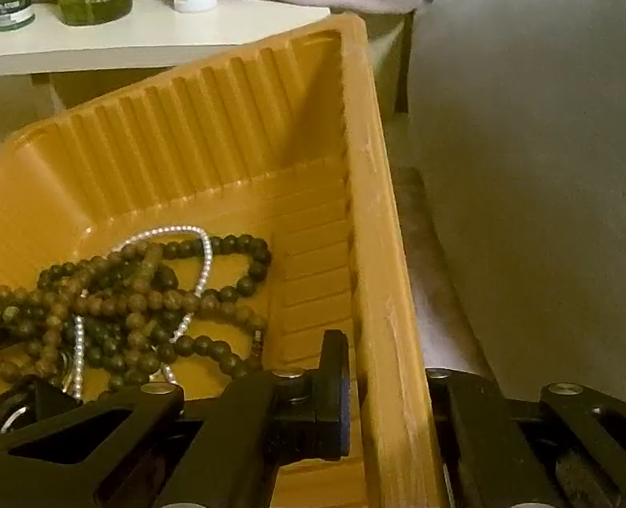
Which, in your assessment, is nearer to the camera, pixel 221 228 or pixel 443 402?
pixel 443 402

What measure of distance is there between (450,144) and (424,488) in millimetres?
227

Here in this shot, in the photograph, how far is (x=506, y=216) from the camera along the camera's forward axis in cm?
24.1

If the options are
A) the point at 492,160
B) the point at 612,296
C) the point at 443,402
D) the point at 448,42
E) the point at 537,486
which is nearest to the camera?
the point at 537,486

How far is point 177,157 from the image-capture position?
29.4 cm

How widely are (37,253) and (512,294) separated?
0.221 metres

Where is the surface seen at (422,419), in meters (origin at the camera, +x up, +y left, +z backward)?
(-0.028, -0.018, -0.097)

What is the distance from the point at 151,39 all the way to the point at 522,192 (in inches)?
8.37

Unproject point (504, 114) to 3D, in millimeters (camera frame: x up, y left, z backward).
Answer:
(58, -81, -243)

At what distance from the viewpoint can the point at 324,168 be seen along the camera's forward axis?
0.930 ft

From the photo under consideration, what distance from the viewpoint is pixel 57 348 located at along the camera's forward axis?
0.219 meters

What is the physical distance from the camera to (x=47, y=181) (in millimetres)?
297

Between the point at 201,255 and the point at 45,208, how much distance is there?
0.096 m

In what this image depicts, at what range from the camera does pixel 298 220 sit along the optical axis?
0.857 feet

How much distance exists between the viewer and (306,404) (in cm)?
9.7

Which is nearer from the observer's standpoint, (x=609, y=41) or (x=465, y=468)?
(x=465, y=468)

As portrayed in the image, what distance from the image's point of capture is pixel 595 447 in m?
0.068
